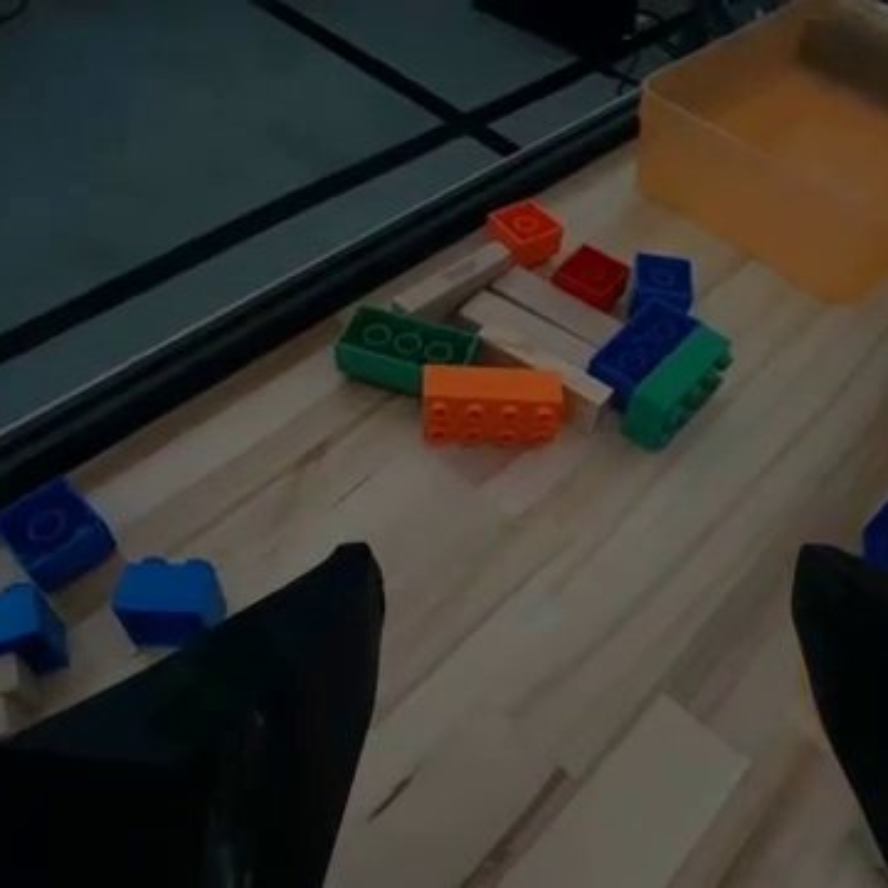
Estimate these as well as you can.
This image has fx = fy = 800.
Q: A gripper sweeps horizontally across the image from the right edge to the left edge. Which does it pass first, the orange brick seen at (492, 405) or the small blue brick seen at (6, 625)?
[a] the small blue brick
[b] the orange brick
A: b
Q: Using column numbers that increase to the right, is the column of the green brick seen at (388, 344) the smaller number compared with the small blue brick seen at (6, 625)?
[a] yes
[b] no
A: b
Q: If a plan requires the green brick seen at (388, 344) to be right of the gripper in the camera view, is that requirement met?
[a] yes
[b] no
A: b
